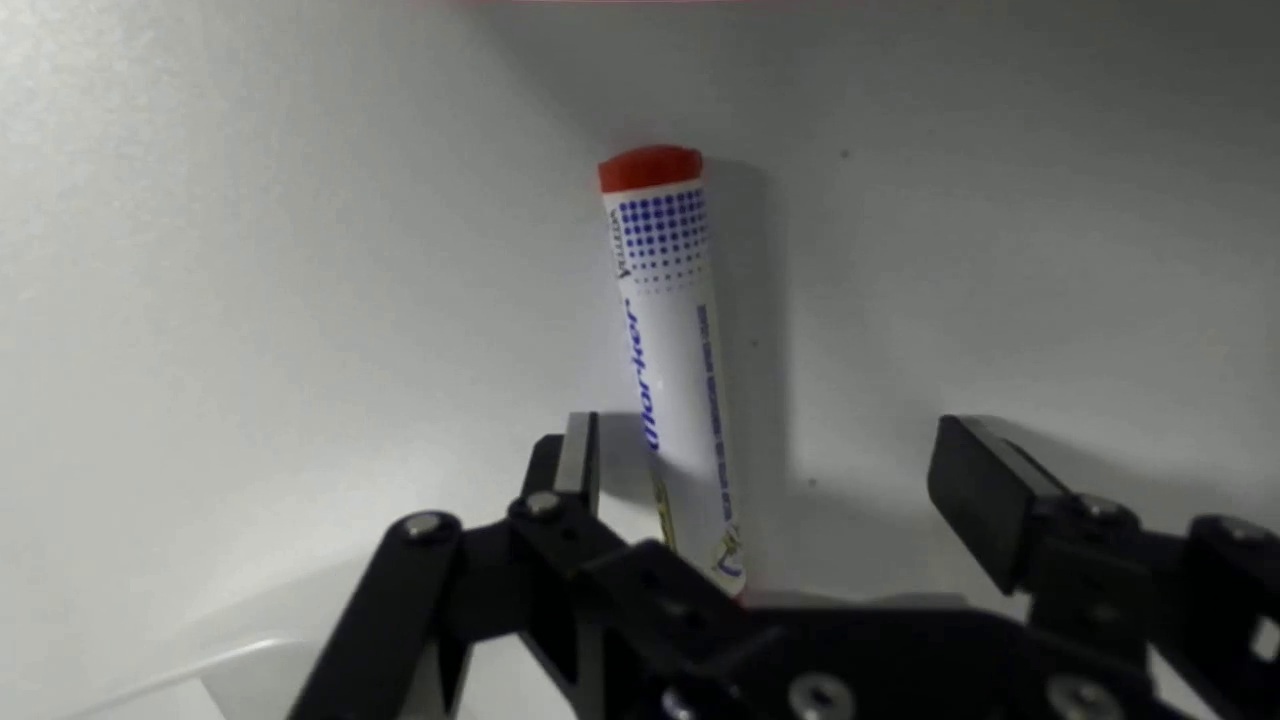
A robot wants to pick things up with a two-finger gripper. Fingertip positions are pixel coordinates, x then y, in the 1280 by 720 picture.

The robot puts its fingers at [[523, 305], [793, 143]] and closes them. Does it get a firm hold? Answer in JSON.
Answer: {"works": true}

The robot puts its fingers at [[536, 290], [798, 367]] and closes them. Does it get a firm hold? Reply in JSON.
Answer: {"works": true}

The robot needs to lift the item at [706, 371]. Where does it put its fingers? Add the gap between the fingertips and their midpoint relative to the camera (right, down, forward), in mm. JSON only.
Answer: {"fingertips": [[590, 390], [768, 365]], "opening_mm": 42, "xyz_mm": [9, 4, 169]}

